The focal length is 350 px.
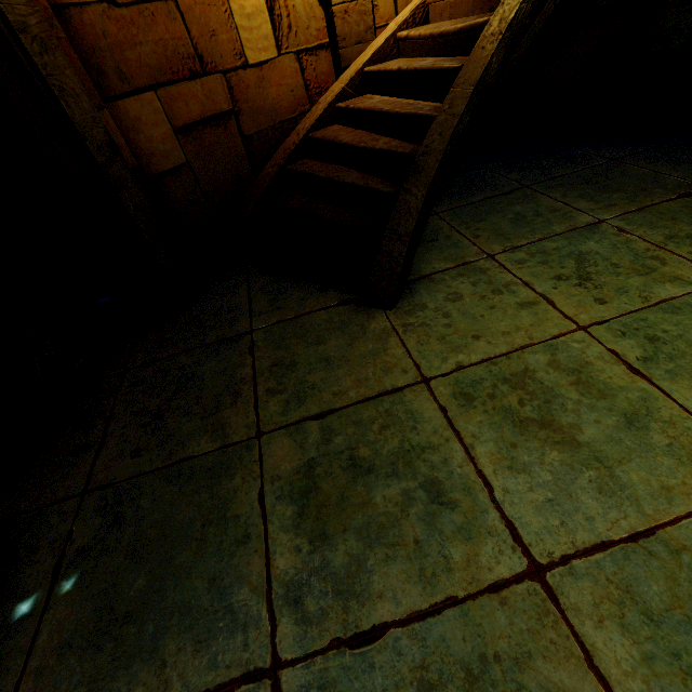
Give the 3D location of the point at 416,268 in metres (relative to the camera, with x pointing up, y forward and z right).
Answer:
(0.72, 3.23, 0.66)

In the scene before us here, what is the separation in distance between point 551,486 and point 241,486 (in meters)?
1.61

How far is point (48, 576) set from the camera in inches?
70.9

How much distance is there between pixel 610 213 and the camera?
10.7 feet

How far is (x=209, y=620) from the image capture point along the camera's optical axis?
1523 mm

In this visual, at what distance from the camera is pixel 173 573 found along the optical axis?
1.69 metres

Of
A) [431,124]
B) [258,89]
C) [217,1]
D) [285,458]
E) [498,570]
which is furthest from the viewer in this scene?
[258,89]

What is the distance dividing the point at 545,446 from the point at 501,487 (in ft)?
1.12

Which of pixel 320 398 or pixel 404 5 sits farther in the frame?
pixel 404 5

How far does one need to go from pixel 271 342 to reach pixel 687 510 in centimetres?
259

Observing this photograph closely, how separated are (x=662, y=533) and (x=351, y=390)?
162cm

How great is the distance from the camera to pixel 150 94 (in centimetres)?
331

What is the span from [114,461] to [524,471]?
248 cm

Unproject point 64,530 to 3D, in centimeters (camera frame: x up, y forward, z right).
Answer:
(-105, 198, -161)

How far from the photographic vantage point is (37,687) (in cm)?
147

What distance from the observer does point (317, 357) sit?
2.62 metres

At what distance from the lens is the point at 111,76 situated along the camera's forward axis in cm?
304

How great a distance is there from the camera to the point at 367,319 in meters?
2.83

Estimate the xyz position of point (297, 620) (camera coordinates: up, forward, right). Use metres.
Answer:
(-1.16, 1.46, -0.20)

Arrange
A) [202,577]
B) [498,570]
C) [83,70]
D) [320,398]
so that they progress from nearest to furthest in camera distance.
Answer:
[498,570], [202,577], [320,398], [83,70]

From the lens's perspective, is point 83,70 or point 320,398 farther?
point 83,70

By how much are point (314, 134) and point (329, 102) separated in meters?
0.42

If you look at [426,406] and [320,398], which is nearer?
[426,406]
